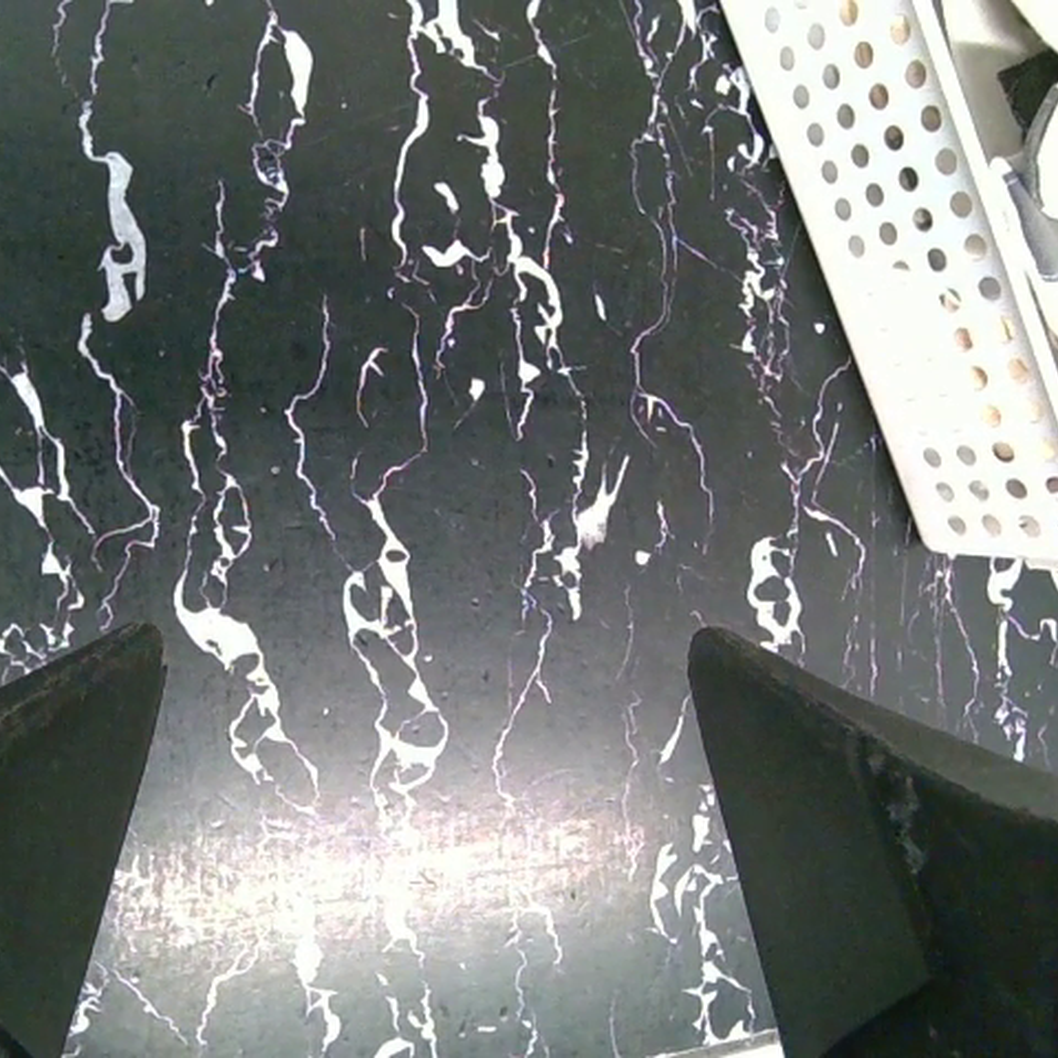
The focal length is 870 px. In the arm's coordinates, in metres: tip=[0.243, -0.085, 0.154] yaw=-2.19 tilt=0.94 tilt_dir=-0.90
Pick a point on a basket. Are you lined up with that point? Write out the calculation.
Basket: pixel (854, 82)
Going straight down, the gripper lands at: (274, 601)
Error right in the image ≈ 0.188 m
Error up in the image ≈ 0.178 m
Image right, in the arm's axes = (cos(yaw), sin(yaw)) = (cos(-2.19), sin(-2.19)) = (-0.580, -0.814)
Image up, in the arm's axes = (-sin(yaw), cos(yaw)) = (0.814, -0.580)
Move = error right × image right + error up × image up = 0.188 × (-0.580, -0.814) + 0.178 × (0.814, -0.580) = (0.036, -0.256) m
New position = tip + move = (0.243, -0.085) + (0.036, -0.256) = (0.279, -0.341) m
Distance to move = √(0.036² + (-0.256)²) = 0.259 m
Lined up (within 0.02 m)? 0.259 ≥ 0.02, so no
